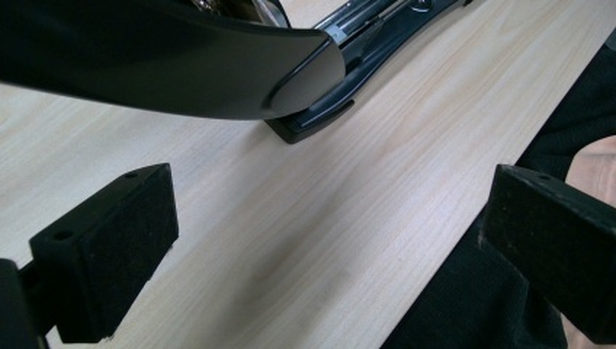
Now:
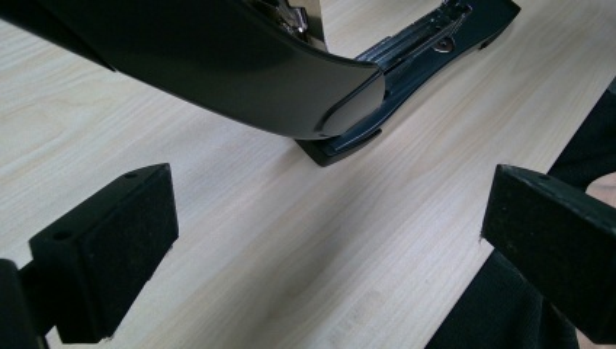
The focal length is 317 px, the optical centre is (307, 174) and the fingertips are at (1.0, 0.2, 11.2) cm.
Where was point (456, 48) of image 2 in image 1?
[436, 6]
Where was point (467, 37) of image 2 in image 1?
out of view
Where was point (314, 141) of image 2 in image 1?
[276, 119]
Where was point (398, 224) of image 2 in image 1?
[371, 202]
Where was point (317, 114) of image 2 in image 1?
[258, 91]
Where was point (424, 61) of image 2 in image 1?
[401, 23]
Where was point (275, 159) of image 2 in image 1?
[239, 138]
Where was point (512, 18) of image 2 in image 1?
out of view
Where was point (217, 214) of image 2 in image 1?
[178, 199]
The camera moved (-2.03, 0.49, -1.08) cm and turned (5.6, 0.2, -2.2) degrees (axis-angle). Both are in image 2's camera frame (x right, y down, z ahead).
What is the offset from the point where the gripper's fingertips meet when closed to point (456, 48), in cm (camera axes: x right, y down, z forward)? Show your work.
Same point in image 1: (436, 6)
Lens distortion: small
With the camera's turn undone = (436, 6) rotated by (-5.6, -0.2, 2.2) degrees = (435, 49)
Shift in x = 435 - 456 = -21 px
Pixels from centre = 435 - 307 = 128 px
Depth = (focal length * move right - pixels from centre * move ahead) / shift = (317 * (-2.03) - 128 * (-1.08)) / (-21) = (-643.51 - (-138.24)) / (-21) = -505.27 / (-21) = 24.1 cm
Right of the camera = (x - centre x) * depth / focal length = (456 - 307) * 24.1 / 317 = 11.3 cm
Down from the camera = (y - centre y) * depth / focal length = (48 - 174) * 24.1 / 317 = -9.6 cm
From the fingertips = (right, down, depth) - fingertips = (11.3, -9.6, 24.1) - (1.0, 0.2, 11.2) = (10.3, -9.8, 12.9) cm
Between the fingers? no
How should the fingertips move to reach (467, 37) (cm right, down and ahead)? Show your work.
Same point in image 1: out of view, so can't triangulate
Depth by eye ≈ 24.4 cm
Right of the camera ≈ 12.4 cm
Down from the camera ≈ -10.7 cm
From the fingertips = (right, down, depth) - fingertips = (12.4, -10.7, 24.4) - (1.0, 0.2, 11.2) = (11.4, -10.9, 13.2) cm
Between the fingers? no
